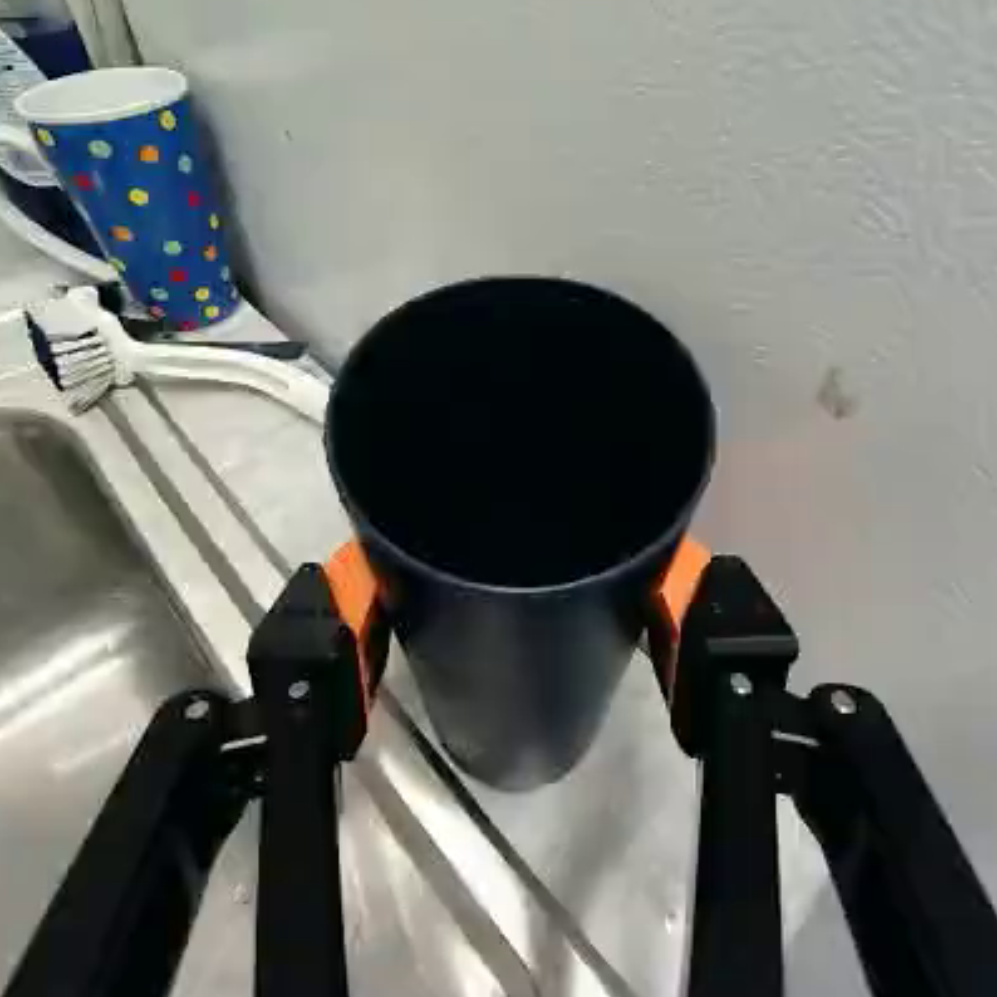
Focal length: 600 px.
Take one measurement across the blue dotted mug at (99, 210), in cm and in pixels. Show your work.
True size: about 12.6 cm
Endpoints: (17, 234), (213, 178)
Size in the image = sqrt((213 - 17)^2 + (234 - 178)^2) = 204 px
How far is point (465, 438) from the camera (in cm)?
15.6
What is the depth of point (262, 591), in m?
0.28
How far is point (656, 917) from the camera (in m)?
0.20
